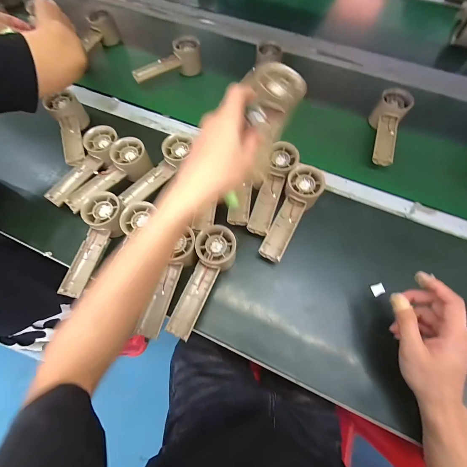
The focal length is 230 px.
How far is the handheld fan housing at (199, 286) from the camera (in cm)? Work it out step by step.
Endpoints: (223, 225), (184, 341)
Physical span ≈ 17.1 cm
Apparent span = √((223 - 184)² + (341 - 225)²) = 122 px
Distance from the camera = focal length × physical span / apparent span = 230 × 17.1 / 122 = 32.2 cm
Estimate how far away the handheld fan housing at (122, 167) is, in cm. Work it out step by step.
Endpoints: (67, 206), (144, 145)
Physical span ≈ 16.4 cm
Apparent span = √((144 - 67)² + (206 - 145)²) = 98 px
Distance from the camera = focal length × physical span / apparent span = 230 × 16.4 / 98 = 38.5 cm
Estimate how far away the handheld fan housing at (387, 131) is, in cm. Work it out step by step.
Endpoints: (400, 87), (373, 163)
Physical span ≈ 14.9 cm
Apparent span = √((400 - 373)² + (163 - 87)²) = 81 px
Distance from the camera = focal length × physical span / apparent span = 230 × 14.9 / 81 = 42.3 cm
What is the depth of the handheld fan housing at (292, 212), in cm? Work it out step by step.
Endpoints: (312, 166), (274, 263)
Physical span ≈ 15.9 cm
Apparent span = √((312 - 274)² + (263 - 166)²) = 104 px
Distance from the camera = focal length × physical span / apparent span = 230 × 15.9 / 104 = 35.2 cm
